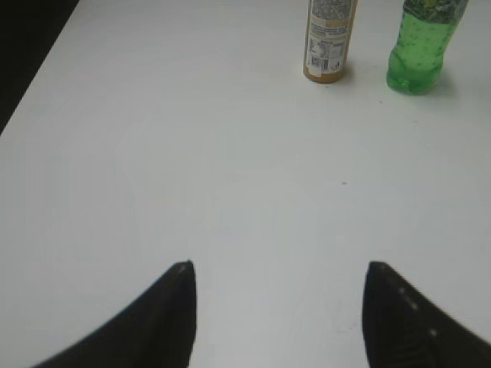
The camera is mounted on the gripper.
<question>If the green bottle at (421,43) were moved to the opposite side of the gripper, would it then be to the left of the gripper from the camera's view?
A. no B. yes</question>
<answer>B. yes</answer>
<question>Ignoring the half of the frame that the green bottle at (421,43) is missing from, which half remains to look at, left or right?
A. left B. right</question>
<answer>B. right</answer>
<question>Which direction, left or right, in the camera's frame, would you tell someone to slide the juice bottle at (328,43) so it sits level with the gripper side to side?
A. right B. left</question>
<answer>B. left</answer>
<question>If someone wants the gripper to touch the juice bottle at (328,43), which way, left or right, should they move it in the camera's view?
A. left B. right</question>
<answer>B. right</answer>
